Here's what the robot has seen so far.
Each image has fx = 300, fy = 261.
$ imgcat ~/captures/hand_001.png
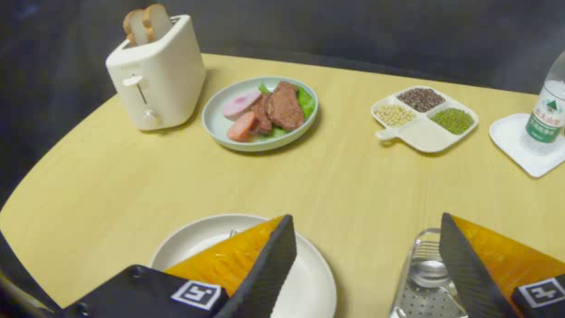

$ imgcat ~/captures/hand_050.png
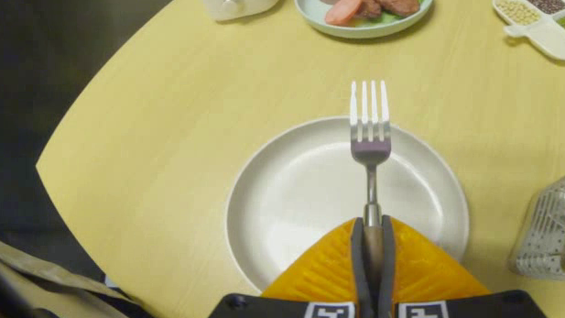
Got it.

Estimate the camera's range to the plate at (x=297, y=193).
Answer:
29.1 cm.
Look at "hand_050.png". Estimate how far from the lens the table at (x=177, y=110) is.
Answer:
40.7 cm.
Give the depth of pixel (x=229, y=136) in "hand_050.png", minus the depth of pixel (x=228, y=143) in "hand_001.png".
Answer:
-12.3 cm.
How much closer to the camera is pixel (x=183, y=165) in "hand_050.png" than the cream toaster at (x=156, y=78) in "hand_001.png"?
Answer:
11.9 cm.
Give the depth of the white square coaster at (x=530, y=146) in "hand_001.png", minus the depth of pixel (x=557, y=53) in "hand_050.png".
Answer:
12.3 cm.
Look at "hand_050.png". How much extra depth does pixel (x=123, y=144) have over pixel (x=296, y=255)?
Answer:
15.4 cm.
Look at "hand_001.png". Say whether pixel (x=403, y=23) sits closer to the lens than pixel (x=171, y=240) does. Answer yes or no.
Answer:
No.
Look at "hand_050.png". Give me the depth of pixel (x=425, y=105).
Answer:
29.5 cm.
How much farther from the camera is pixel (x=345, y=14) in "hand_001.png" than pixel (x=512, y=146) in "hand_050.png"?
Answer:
39.2 cm.
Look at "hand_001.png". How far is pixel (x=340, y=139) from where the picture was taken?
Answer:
49.6 cm.
